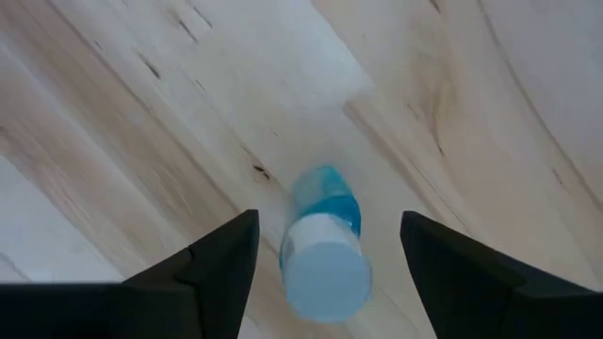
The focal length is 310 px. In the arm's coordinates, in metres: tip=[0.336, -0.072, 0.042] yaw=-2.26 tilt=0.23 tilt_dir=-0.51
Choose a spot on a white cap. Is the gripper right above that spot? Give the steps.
White cap: pixel (323, 243)
Where the gripper would land: (331, 222)
Offset right in the image ≈ -0.003 m
Offset up in the image ≈ 0.005 m (measured parallel to the ground, though from here the point appears below the landing spot)
Image right, in the arm's axes = (cos(yaw), sin(yaw)) = (cos(-2.26), sin(-2.26)) = (-0.636, -0.772)
Image up, in the arm's axes = (-sin(yaw), cos(yaw)) = (0.772, -0.636)
Move = offset right * image right + offset up * image up = -0.003 * (-0.636, -0.772) + 0.005 * (0.772, -0.636) = (0.006, -0.001) m
New position = tip + move = (0.336, -0.072) + (0.006, -0.001) = (0.342, -0.073) m
Length of the move = sqrt(0.006^2 + (-0.001)^2) = 0.006 m
Lined up (within 0.02 m)? 0.006 < 0.02, so yes
